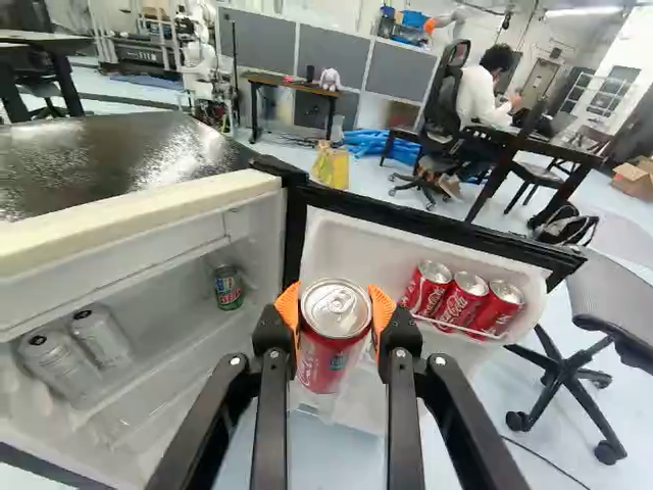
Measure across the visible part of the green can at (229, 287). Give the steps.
True size ~ 6.7 cm
Edges: (214, 289), (243, 286)
Size in the image = sqrt((243 - 214)**2 + (289 - 286)**2) = 29 px
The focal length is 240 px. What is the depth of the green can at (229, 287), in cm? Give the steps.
Distance from the camera = focal length * true size / size in the image = 240 * 6.7 / 29 = 55.4 cm
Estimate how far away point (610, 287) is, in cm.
81.7
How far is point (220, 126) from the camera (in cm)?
269.7
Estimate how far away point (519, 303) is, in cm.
36.5
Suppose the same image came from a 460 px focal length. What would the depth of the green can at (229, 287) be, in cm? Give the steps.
Distance from the camera = focal length * true size / size in the image = 460 * 6.7 / 29 = 106.3 cm
